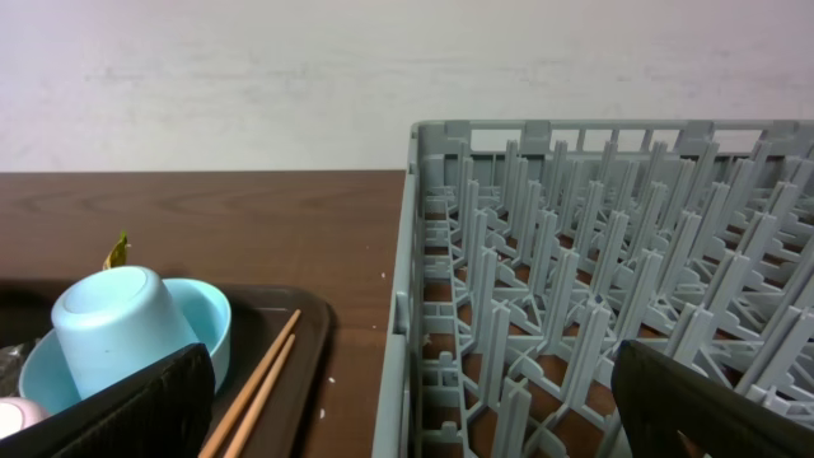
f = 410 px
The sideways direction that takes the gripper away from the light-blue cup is right.
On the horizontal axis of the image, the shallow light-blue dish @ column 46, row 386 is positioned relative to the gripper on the left.
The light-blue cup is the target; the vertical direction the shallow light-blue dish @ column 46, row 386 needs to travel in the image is up.
